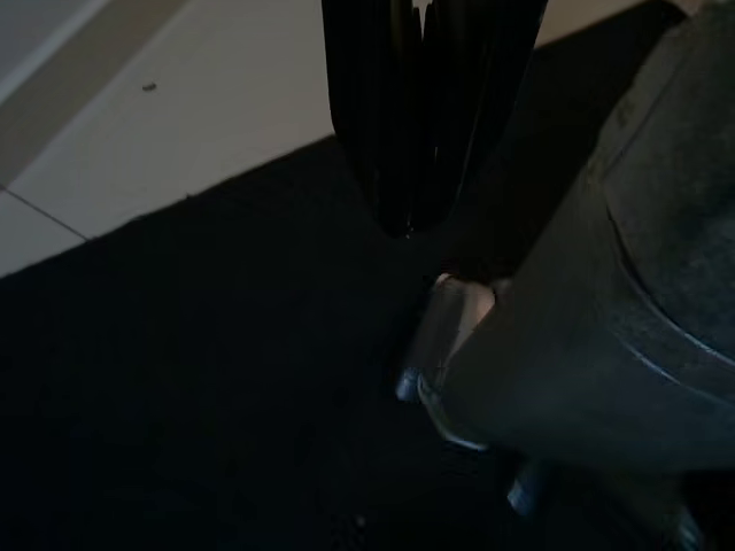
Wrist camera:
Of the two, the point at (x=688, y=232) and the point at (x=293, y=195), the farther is the point at (x=293, y=195).
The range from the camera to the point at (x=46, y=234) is 0.529 m.
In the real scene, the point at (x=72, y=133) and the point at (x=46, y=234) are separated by 0.143 m, point to point.
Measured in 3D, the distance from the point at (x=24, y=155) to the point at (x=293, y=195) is 0.341 m.
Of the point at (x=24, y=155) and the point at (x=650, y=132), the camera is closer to the point at (x=650, y=132).
